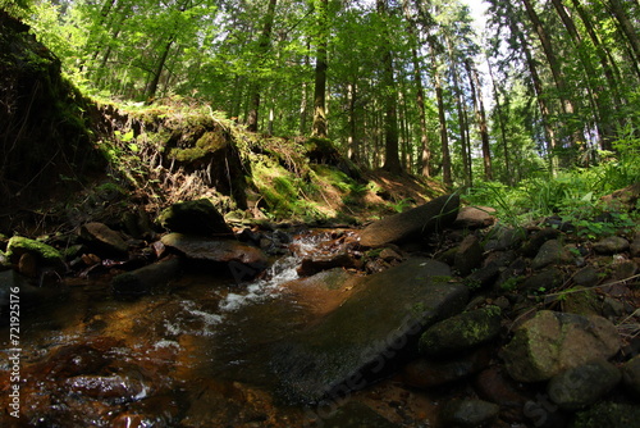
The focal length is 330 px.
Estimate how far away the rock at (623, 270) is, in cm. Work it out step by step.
Edge pixels: (611, 273), (639, 268)
Actual size: about 22.5 cm
Size in the image = sqrt((639 - 611)^2 + (273 - 268)^2) = 28 px
Distance = focal length * actual size / size in the image = 330 * 22.5 / 28 = 265.2 cm
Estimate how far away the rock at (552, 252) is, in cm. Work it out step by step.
Edge pixels: (531, 264), (573, 256)
Actual size: about 38.1 cm
Size in the image = sqrt((573 - 531)^2 + (264 - 256)^2) = 43 px
Distance = focal length * actual size / size in the image = 330 * 38.1 / 43 = 292.4 cm
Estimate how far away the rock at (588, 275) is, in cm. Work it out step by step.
Edge pixels: (573, 276), (600, 276)
Actual size: about 21.5 cm
Size in the image = 600 - 573 = 27 px
Distance = focal length * actual size / size in the image = 330 * 21.5 / 27 = 262.8 cm
